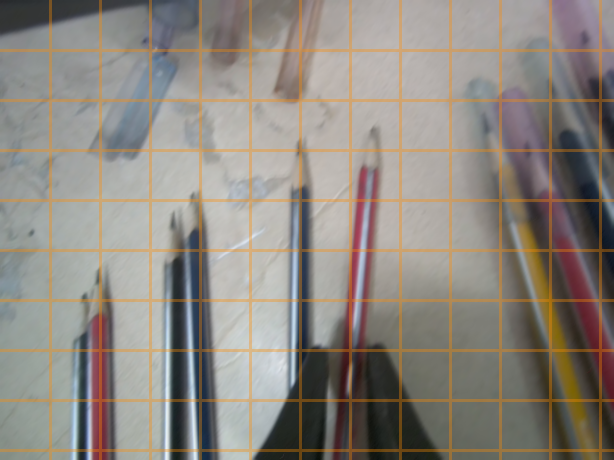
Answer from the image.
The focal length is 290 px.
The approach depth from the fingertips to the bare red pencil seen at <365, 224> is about 1.2 inches.
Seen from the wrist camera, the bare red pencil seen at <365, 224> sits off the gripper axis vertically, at 1.4 inches up.
